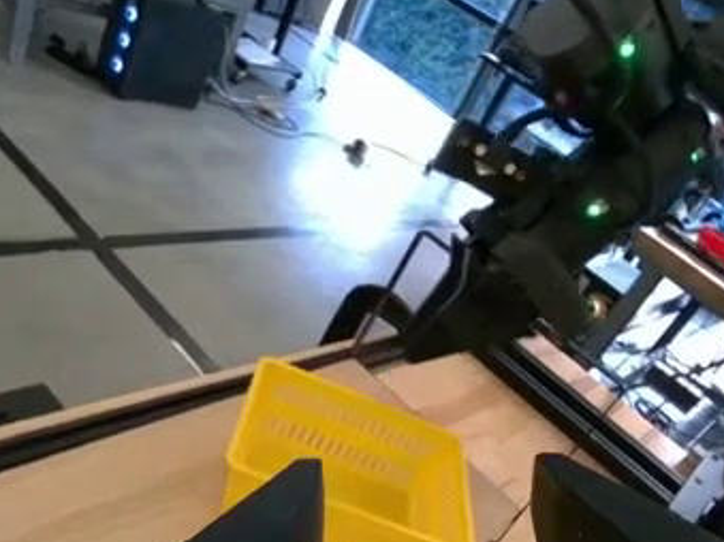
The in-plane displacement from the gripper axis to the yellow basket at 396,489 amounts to 1.2 cm right and 20.0 cm down.
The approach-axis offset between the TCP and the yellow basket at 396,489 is 34.7 cm.
